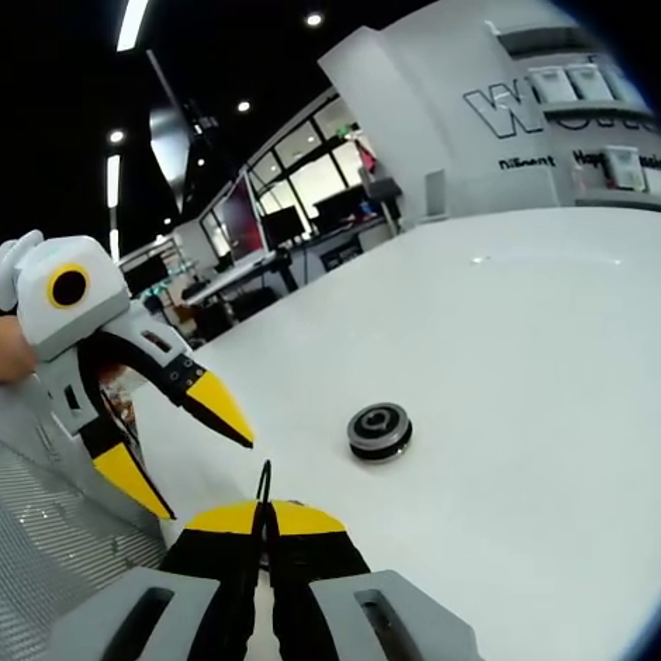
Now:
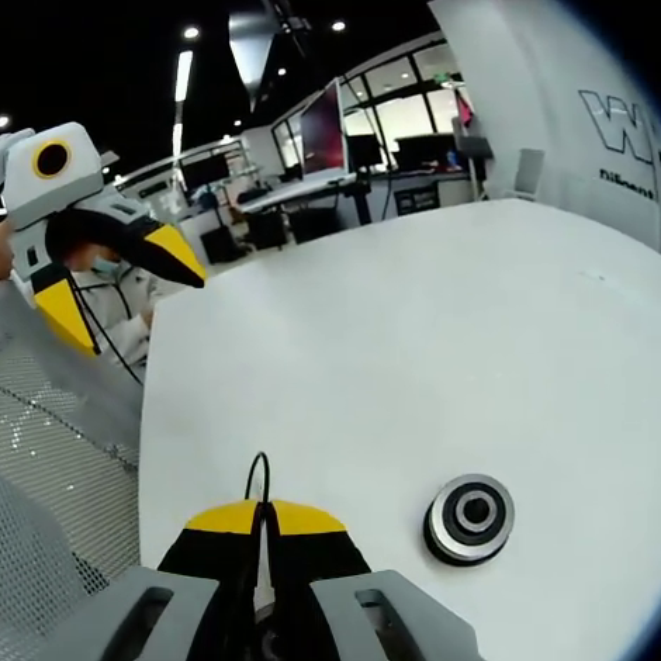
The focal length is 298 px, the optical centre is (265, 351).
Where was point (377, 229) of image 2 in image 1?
[305, 291]
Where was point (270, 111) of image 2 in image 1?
[195, 205]
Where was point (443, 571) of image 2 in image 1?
[379, 468]
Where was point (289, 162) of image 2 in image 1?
[221, 251]
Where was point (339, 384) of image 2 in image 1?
[283, 398]
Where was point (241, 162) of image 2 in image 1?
[177, 260]
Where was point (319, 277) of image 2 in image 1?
[260, 341]
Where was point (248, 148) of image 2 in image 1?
[181, 244]
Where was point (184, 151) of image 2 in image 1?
[123, 257]
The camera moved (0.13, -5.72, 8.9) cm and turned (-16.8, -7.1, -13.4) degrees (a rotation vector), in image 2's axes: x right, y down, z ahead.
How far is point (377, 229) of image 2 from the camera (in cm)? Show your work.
Same point in image 1: (305, 291)
Lens distortion: too large to triangulate
Estimated depth ≈ 54.1 cm
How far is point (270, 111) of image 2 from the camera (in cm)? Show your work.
Same point in image 1: (195, 205)
Lens distortion: too large to triangulate
Estimated depth ≈ 361.1 cm
